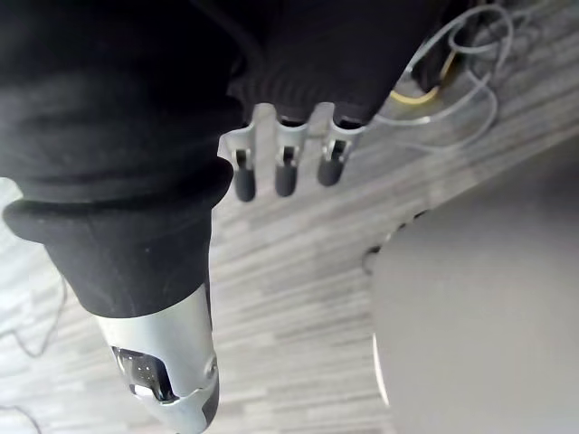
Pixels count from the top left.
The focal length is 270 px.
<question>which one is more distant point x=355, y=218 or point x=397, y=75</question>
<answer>point x=355, y=218</answer>
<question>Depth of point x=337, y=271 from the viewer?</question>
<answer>597 millimeters</answer>
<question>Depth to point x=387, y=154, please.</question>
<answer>616 millimeters</answer>
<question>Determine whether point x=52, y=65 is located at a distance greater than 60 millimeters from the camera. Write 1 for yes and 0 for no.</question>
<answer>0</answer>
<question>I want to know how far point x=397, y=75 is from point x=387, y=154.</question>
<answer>581 millimeters</answer>
